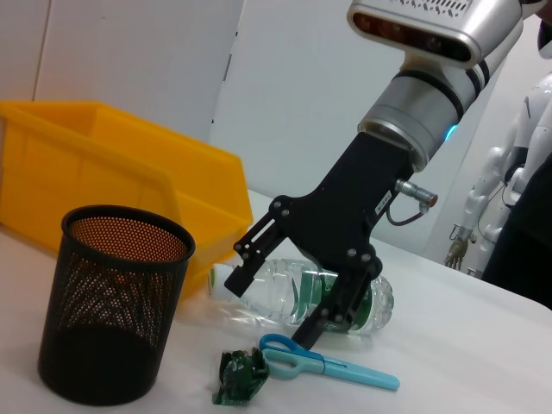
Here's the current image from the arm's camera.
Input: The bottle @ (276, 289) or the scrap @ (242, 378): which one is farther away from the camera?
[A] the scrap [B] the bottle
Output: [B] the bottle
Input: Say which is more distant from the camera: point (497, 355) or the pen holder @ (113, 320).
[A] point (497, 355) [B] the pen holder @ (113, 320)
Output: [A] point (497, 355)
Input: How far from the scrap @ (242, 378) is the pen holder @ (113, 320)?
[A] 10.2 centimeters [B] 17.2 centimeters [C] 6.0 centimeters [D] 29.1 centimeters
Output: [A] 10.2 centimeters
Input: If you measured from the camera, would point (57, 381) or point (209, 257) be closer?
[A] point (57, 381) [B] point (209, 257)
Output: [A] point (57, 381)
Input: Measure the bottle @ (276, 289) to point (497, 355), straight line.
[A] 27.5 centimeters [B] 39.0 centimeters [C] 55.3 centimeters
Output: [A] 27.5 centimeters
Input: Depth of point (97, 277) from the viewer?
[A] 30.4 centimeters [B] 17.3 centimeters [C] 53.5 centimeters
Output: [A] 30.4 centimeters
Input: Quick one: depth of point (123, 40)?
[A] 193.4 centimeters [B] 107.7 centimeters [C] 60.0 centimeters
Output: [C] 60.0 centimeters
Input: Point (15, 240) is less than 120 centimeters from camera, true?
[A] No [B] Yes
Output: [B] Yes
